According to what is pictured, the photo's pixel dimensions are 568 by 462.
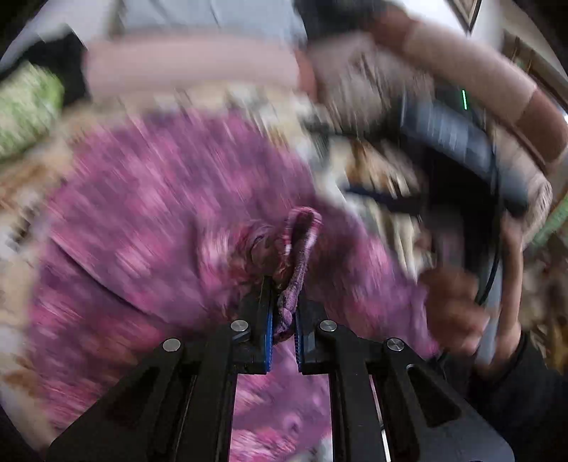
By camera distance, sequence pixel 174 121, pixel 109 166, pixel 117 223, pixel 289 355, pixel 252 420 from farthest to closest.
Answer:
pixel 174 121 > pixel 109 166 > pixel 117 223 > pixel 289 355 > pixel 252 420

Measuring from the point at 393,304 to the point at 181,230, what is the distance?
27.0cm

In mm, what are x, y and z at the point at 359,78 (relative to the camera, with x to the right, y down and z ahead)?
(255, -505, 551)

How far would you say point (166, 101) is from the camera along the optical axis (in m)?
0.422

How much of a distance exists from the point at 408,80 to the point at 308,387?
750mm

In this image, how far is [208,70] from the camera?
17.34 inches

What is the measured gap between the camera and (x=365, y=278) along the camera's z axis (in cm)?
24.7

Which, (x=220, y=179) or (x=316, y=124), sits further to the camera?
(x=316, y=124)

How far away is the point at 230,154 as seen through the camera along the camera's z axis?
34.7 cm

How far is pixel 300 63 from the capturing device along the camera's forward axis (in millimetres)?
580

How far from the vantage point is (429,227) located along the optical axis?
128mm

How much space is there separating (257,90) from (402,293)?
608 millimetres

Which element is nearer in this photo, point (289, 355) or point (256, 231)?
point (289, 355)

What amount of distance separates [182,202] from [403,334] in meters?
0.323

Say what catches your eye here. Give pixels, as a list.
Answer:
- purple cloth [291,256]

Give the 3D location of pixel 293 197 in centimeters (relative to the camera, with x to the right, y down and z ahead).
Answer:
(1.7, -5.1, 30.9)

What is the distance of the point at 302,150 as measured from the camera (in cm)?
42.6

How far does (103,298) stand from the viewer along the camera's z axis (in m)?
0.157
